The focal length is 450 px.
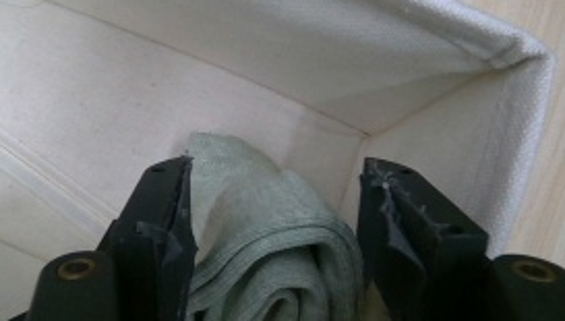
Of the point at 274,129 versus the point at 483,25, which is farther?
the point at 274,129

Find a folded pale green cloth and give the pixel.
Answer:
[270, 255]

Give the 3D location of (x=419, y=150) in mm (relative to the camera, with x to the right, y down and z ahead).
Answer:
(39, -3, 134)

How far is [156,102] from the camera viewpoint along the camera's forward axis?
7.18 inches

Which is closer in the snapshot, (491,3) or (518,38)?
(518,38)

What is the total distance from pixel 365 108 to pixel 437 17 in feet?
0.21

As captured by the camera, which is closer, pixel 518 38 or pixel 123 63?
pixel 518 38

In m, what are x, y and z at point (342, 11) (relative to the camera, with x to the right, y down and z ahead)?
(0.014, -0.035, 0.108)

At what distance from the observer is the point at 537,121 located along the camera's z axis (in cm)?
9.1

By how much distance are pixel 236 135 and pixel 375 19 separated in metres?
0.09

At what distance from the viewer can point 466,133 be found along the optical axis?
0.11 meters

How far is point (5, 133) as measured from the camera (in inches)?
6.78

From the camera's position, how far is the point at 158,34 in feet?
0.57

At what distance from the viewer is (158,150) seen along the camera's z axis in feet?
0.59

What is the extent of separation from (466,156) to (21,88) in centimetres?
16.7

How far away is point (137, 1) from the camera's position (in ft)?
0.49

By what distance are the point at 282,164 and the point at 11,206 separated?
0.11 meters

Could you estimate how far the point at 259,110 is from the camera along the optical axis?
186mm
